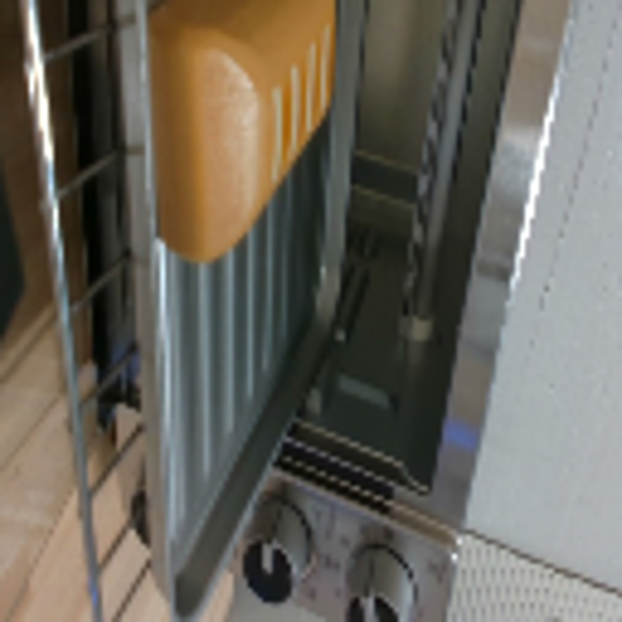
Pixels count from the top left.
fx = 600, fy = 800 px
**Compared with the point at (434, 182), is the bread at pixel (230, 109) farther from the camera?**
No.

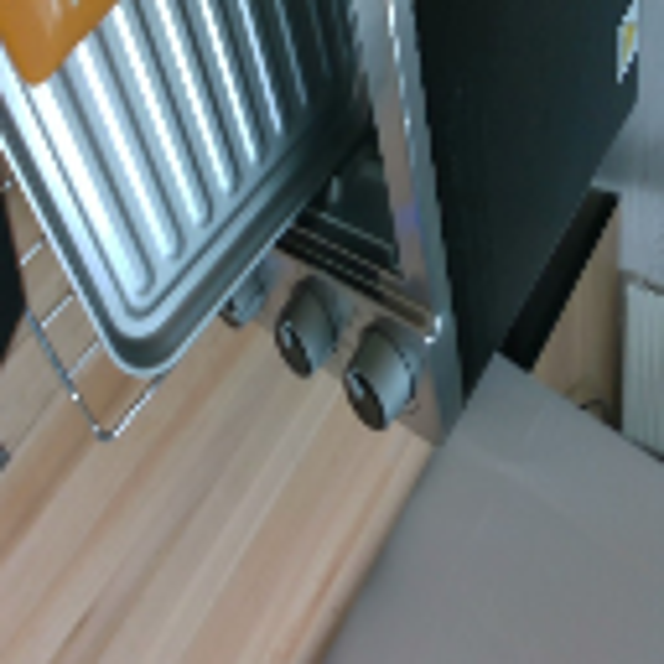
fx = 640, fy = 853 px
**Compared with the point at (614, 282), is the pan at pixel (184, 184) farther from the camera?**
No.

